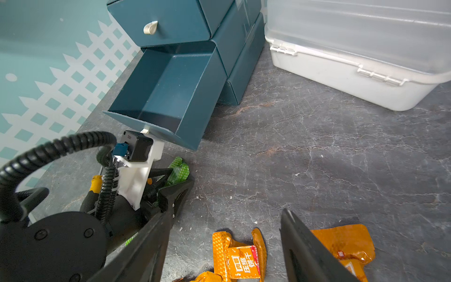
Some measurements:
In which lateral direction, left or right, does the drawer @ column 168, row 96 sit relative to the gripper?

left

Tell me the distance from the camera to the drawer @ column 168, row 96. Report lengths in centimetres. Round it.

34

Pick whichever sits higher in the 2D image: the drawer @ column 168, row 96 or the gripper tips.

the drawer @ column 168, row 96

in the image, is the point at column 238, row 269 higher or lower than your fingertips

lower

